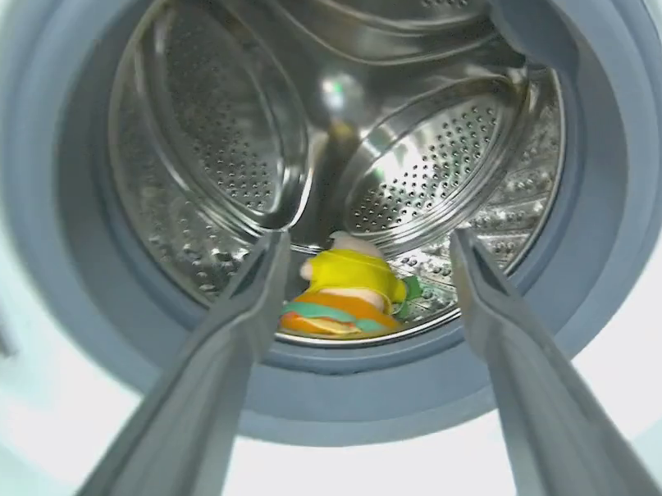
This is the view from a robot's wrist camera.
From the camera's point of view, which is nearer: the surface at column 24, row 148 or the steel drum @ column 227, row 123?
The surface at column 24, row 148

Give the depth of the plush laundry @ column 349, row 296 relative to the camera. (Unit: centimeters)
44 cm

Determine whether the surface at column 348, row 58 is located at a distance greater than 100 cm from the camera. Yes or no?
No

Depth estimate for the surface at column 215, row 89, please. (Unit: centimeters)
50 cm

